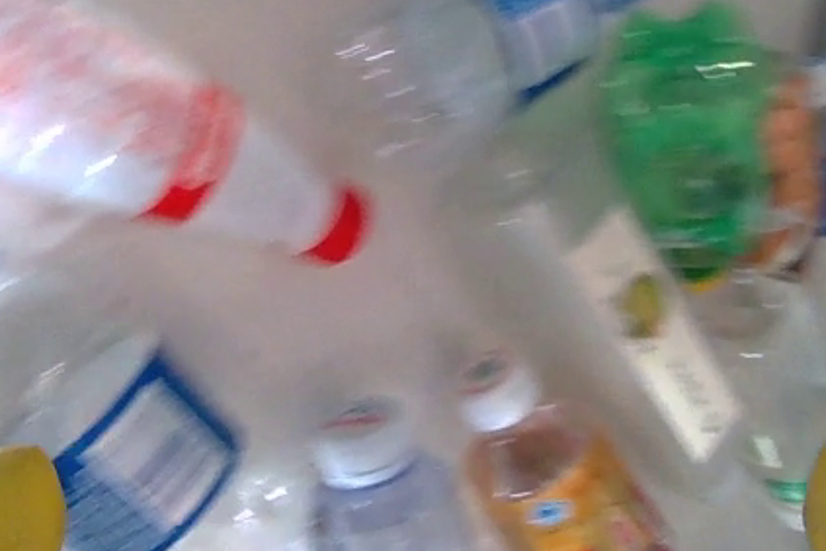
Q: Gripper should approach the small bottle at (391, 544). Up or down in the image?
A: Down
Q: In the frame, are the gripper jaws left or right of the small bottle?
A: Right
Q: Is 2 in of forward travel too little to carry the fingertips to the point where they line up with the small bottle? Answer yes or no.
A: Yes
